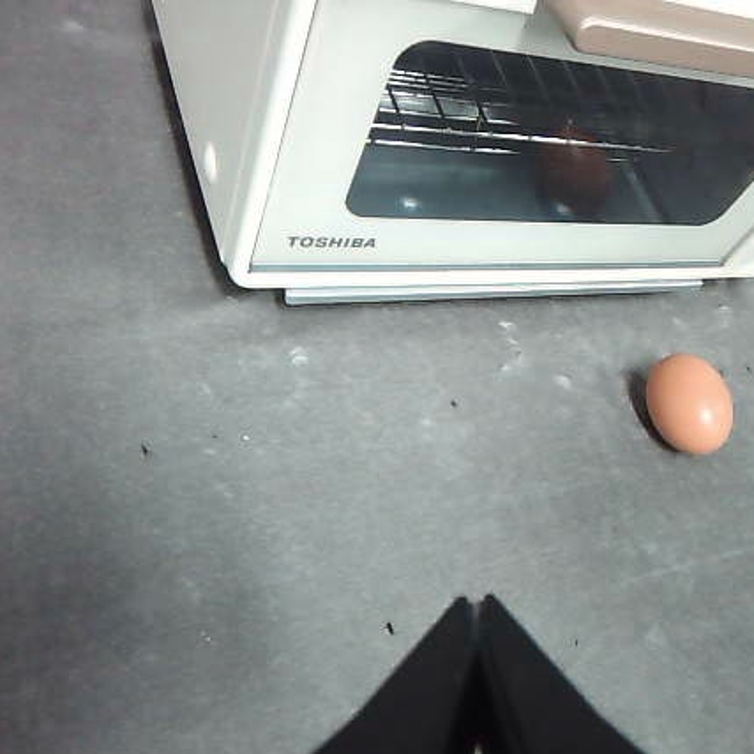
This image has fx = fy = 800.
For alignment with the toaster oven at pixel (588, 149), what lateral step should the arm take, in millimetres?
50 mm right to line up with the toaster oven at pixel (588, 149).
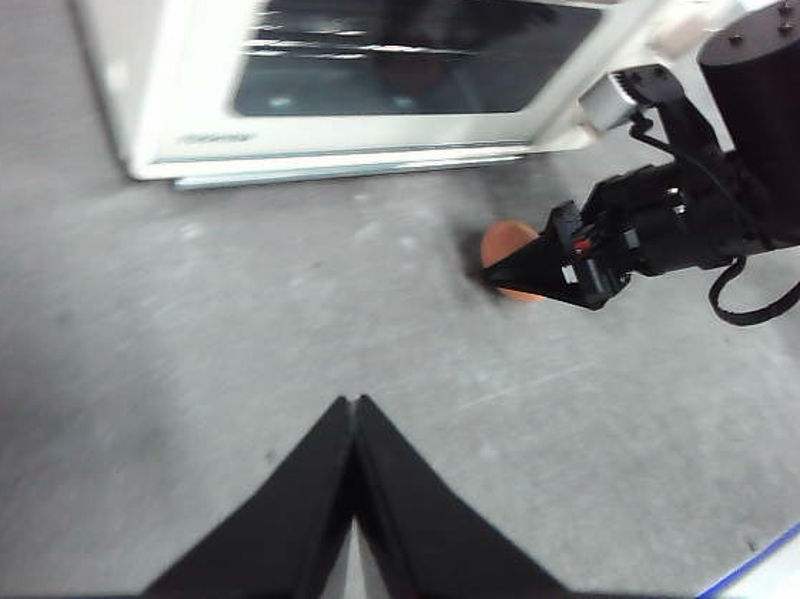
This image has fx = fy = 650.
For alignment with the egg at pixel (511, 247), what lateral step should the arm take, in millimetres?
106 mm right to line up with the egg at pixel (511, 247).
